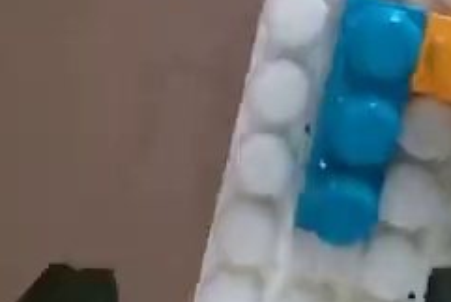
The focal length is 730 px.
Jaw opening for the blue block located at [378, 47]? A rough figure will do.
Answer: 3 centimeters
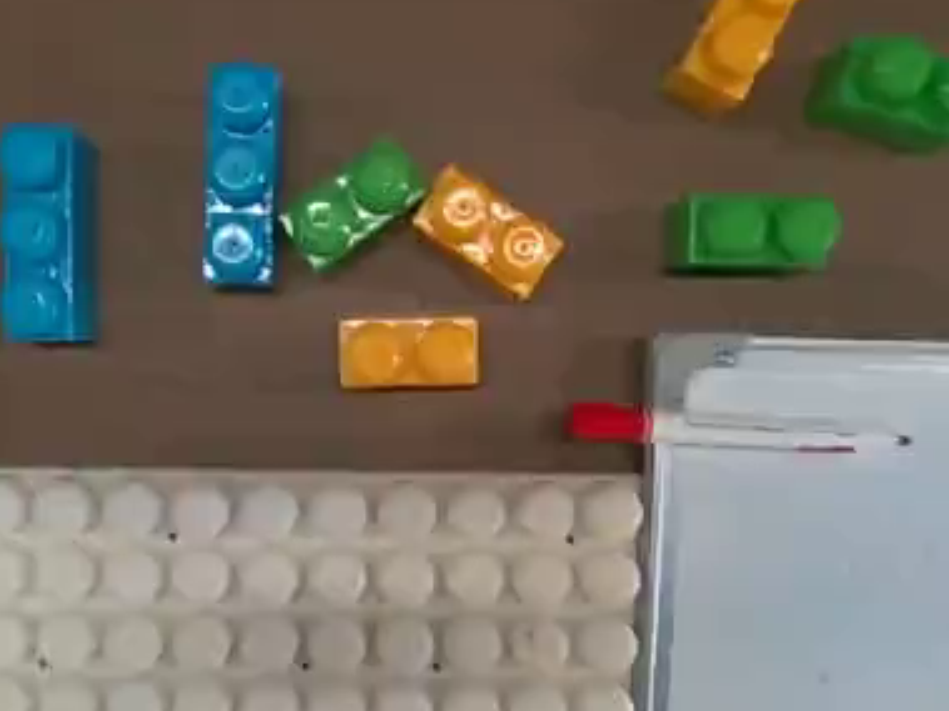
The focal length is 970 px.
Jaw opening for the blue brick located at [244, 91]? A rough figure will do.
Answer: 3 centimeters
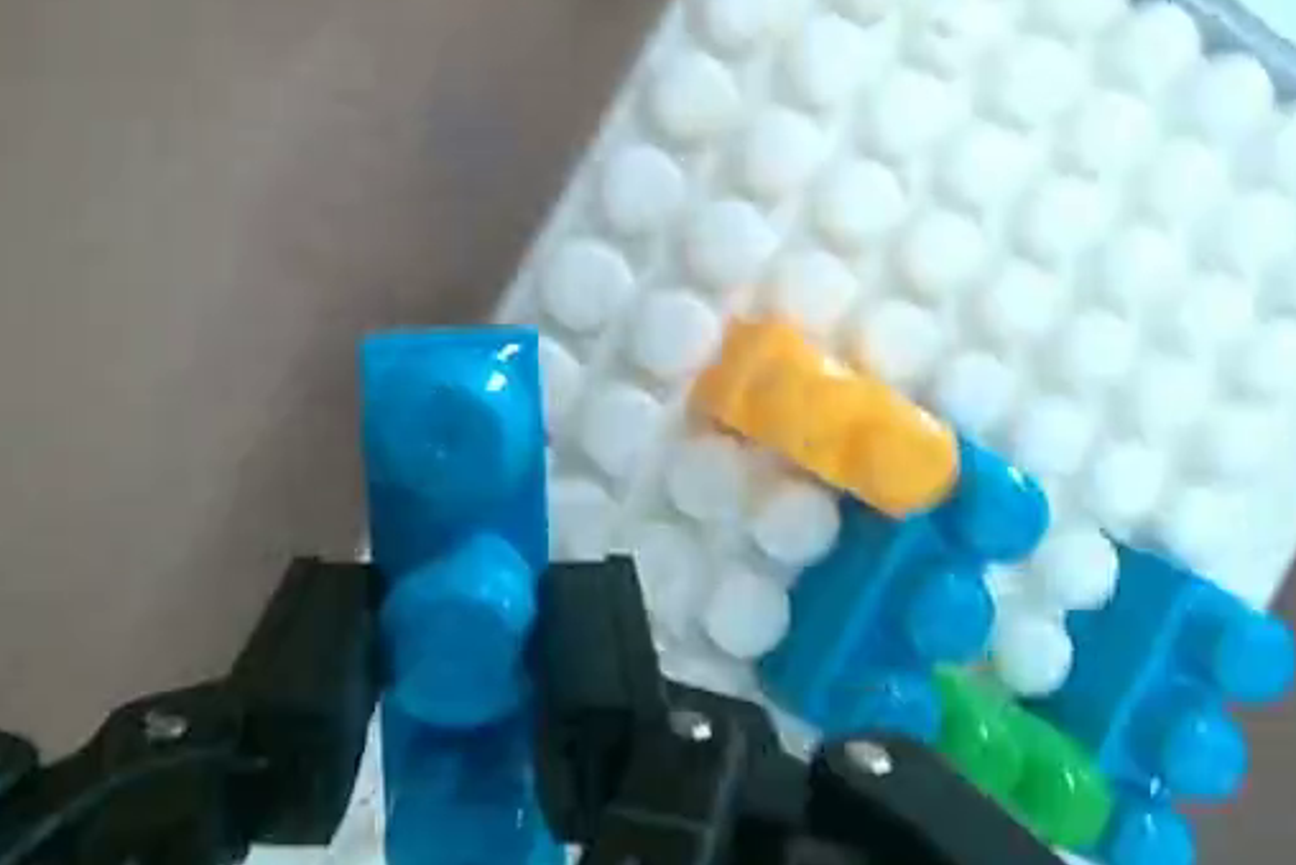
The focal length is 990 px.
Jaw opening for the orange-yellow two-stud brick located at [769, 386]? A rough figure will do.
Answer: 3 centimeters
